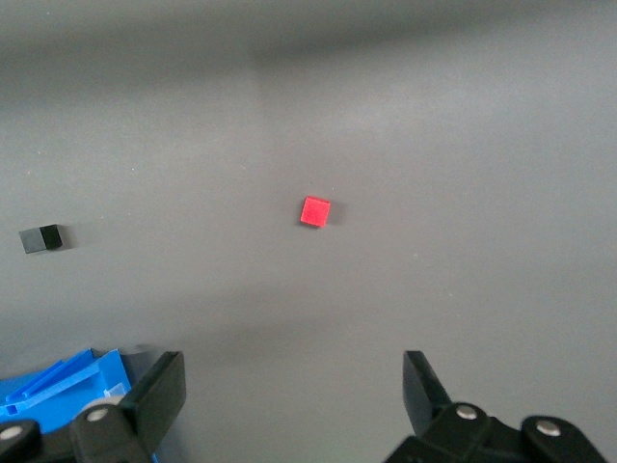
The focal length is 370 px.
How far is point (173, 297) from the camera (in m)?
0.603
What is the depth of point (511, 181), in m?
0.558
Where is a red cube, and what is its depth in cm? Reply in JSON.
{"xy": [316, 211], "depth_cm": 55.2}
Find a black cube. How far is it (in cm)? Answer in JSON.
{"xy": [40, 237], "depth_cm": 58.2}
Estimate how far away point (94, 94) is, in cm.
55.6
